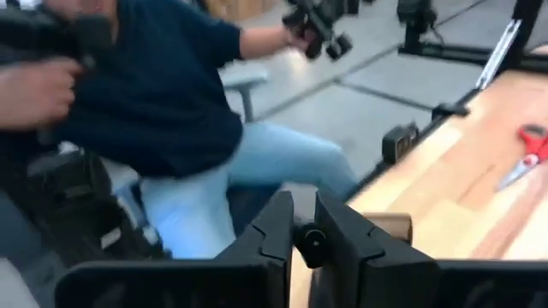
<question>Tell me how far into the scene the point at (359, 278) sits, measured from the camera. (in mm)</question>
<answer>64 mm</answer>
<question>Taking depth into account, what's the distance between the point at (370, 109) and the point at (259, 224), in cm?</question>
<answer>224.1 cm</answer>
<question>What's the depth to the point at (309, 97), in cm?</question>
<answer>251.8 cm</answer>
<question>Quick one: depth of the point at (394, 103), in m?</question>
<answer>2.160 m</answer>
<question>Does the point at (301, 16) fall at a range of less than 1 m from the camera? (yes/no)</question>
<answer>yes</answer>
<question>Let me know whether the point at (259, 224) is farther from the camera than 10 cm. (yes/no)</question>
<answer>no</answer>
